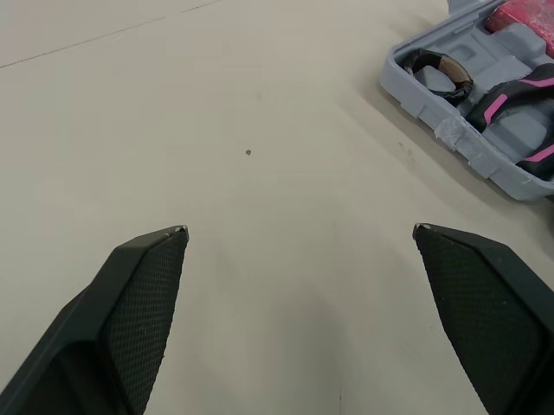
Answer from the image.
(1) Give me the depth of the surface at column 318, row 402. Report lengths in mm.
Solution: Roughly 116 millimeters.
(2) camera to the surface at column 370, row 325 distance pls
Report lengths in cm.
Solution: Estimated at 12.8 centimeters.
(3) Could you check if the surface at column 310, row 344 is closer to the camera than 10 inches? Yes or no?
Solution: Yes.
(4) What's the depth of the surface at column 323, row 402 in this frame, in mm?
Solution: It's 116 millimeters away.
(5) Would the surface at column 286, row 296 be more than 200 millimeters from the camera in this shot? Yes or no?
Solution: No.
